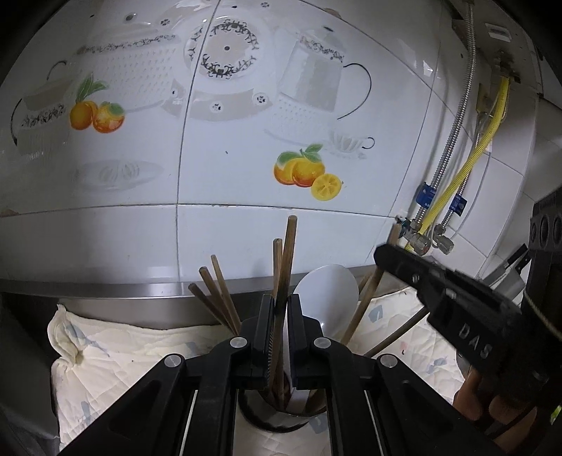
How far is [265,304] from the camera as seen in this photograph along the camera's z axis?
0.108 m

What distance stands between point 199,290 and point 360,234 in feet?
0.896

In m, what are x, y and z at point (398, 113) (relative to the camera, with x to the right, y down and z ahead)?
(0.164, -0.183, 0.231)

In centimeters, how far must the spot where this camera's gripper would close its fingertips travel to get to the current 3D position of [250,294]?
16.2

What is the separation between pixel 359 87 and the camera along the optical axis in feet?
0.635

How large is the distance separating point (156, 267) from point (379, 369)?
0.835ft

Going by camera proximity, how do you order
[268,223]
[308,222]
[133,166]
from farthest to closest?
[308,222] > [268,223] > [133,166]

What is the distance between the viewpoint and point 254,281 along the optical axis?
29.7 centimetres

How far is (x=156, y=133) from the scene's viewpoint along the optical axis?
0.504 feet

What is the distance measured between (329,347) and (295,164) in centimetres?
20.0

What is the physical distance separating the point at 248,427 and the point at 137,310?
211 millimetres

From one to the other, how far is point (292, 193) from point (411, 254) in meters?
0.158

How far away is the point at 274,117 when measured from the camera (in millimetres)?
189

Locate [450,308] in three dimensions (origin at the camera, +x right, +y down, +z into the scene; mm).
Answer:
(72, 28, 69)

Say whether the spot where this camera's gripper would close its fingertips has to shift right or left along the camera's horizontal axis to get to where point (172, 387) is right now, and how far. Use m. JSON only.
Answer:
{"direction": "left", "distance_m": 0.035}

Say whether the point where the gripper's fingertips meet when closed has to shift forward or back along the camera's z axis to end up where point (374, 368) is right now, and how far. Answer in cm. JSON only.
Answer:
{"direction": "back", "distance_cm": 6.6}

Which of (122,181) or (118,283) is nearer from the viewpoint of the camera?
(122,181)

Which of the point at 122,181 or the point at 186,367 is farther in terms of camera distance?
the point at 122,181

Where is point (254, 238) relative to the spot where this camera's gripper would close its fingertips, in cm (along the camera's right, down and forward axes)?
(-3.4, -4.1, 13.6)

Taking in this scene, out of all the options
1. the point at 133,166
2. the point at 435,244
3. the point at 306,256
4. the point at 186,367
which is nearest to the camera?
the point at 186,367

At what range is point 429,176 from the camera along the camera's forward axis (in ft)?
1.094

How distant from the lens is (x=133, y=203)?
18.1cm

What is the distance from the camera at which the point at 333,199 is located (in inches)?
11.01

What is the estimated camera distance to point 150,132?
0.150m

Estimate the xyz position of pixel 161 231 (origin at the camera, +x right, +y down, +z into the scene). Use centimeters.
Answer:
(-13.1, -1.3, 21.1)

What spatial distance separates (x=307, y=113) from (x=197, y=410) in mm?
244

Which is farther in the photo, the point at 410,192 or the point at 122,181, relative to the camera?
the point at 410,192
